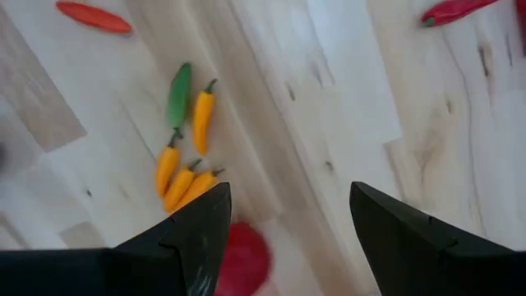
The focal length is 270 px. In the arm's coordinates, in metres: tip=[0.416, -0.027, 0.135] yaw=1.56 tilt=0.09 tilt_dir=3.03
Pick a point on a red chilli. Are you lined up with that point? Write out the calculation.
Red chilli: pixel (88, 15)
Spot straight below the gripper: (276, 130)
Offset right in the picture ~ -0.143 m
Offset up in the picture ~ 0.091 m
Picture right, in the arm's axes = (cos(yaw), sin(yaw)) = (cos(1.56), sin(1.56)) = (0.011, 1.000)
Picture up, in the arm's axes = (-sin(yaw), cos(yaw)) = (-1.000, 0.011)
Move = offset right * picture right + offset up * picture up = -0.143 * (0.011, 1.000) + 0.091 * (-1.000, 0.011) = (-0.093, -0.142) m
Target = tip + move = (0.416, -0.027) + (-0.093, -0.142) = (0.323, -0.169) m
Length of the move = sqrt((-0.093)**2 + (-0.142)**2) = 0.170 m
Lined up (within 0.02 m)? 0.170 >= 0.02, so no
